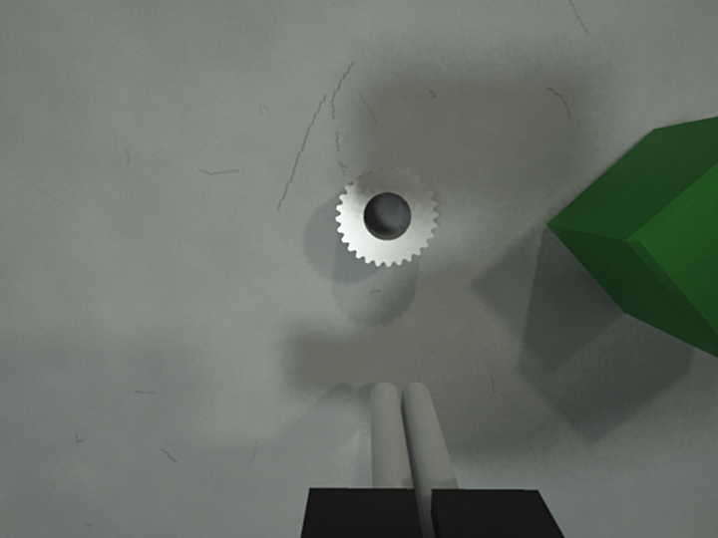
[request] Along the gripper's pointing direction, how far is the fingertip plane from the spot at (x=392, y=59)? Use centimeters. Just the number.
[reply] 2.1
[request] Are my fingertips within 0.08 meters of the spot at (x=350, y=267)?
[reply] yes
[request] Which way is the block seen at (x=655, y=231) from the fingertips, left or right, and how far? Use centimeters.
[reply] 5.0 to the right
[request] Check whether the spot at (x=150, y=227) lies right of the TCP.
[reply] no
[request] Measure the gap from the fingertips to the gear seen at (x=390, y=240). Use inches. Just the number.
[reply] 1.8
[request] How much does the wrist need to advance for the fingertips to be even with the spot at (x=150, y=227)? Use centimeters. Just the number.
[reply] 2.0
